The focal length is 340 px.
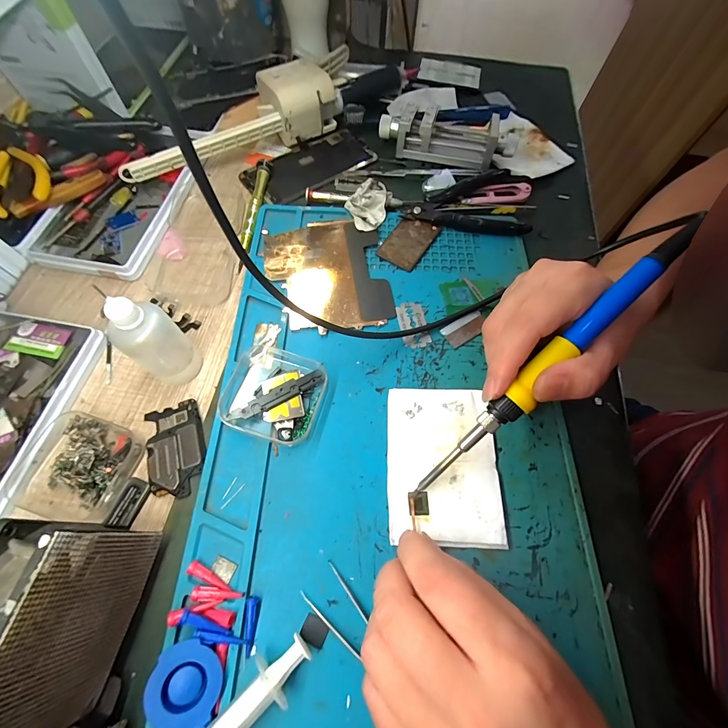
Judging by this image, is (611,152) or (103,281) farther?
(611,152)

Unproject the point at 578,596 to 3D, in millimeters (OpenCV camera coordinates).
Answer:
(126, 136, 199)

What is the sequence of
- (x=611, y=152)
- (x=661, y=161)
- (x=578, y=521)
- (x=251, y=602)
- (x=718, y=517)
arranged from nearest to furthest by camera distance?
(x=251, y=602)
(x=578, y=521)
(x=718, y=517)
(x=661, y=161)
(x=611, y=152)

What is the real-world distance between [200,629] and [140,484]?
9.6 cm

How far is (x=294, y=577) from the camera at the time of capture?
0.201 metres

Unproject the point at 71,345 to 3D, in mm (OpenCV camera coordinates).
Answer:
(-226, -14, 262)

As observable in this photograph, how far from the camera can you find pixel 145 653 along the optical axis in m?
0.187

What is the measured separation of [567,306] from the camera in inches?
7.30

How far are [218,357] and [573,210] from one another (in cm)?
36.6

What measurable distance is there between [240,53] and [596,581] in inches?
24.14

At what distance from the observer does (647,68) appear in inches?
26.95

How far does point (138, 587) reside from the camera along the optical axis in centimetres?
18.6

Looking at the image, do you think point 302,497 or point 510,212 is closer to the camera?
point 302,497

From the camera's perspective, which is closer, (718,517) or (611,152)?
(718,517)

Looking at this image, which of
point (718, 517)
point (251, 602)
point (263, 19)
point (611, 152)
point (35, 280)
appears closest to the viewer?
point (251, 602)

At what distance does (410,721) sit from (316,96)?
18.11 inches

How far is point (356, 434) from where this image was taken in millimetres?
238

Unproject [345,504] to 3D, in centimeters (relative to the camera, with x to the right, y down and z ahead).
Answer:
(-1.2, 9.0, 21.8)

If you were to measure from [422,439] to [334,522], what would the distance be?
3.09 inches

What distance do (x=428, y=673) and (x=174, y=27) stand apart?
27.43 inches

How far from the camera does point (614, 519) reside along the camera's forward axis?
0.221 meters

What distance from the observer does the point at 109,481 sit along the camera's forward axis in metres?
0.216

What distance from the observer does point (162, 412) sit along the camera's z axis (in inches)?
9.67
